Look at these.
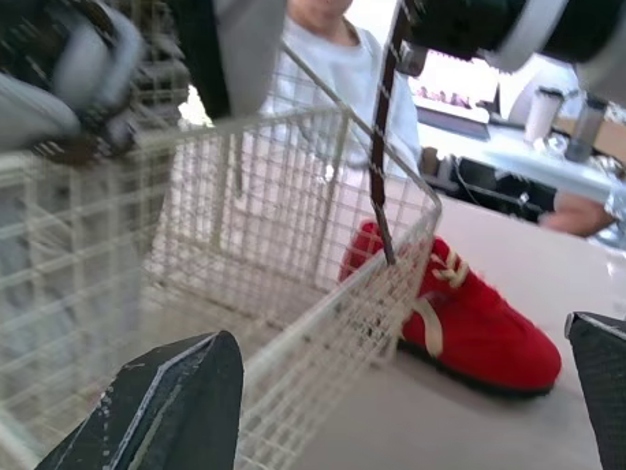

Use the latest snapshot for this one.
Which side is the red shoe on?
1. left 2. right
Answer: 2
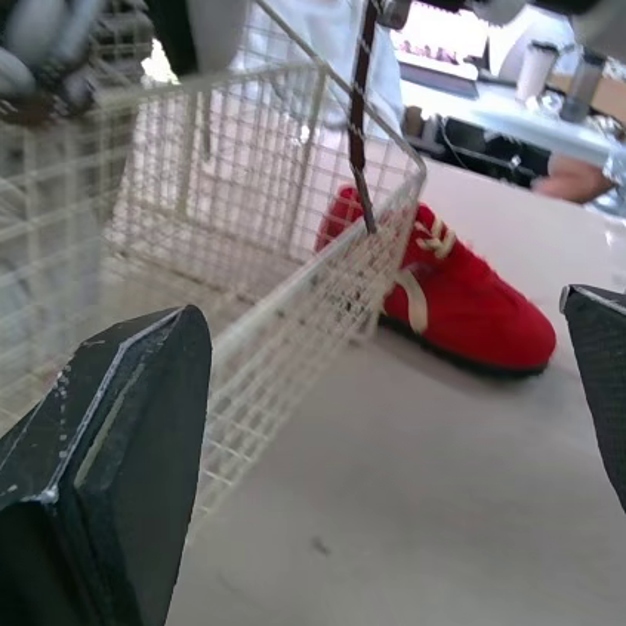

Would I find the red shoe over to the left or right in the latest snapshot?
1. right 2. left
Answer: 1
